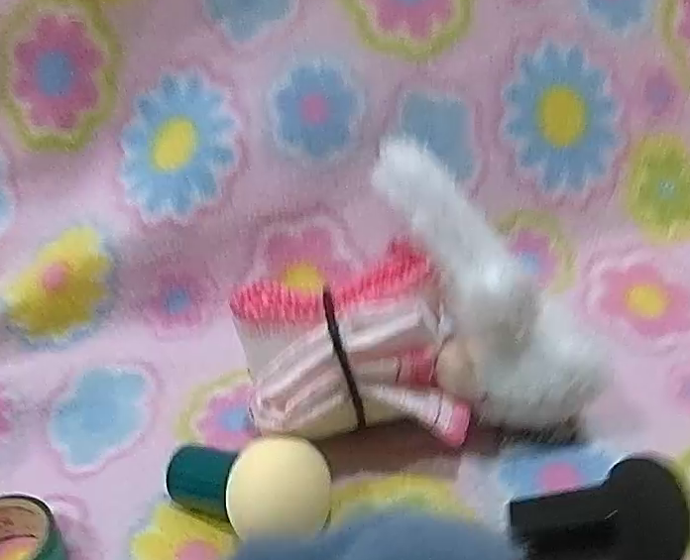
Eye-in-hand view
Prompt: Does pixel (656, 142) appear deeper in the image than pixel (333, 473)?
Response: Yep

Prompt: Has pixel (322, 486) got more than 0.4 m of space between it and the camera?
Response: Nope

Prompt: Can you tell how far pixel (424, 227) is from the camera in meters? Just the number.
Response: 0.236

Prompt: Is pixel (567, 156) more distant from the camera than 0.57 m?
Response: Nope

Prompt: the depth at pixel (635, 80) in meters? Just the number.
Response: 0.353

Prompt: How far is pixel (333, 82) from me, looking through this camera in meters? Just the number.
Response: 0.348

Prompt: How far from pixel (635, 80) is pixel (322, 486) in meters? Just the number.
Response: 0.262

Prompt: What is the Euclidean distance between pixel (333, 82) and pixel (567, 156) in meters? Just the number.
Response: 0.120

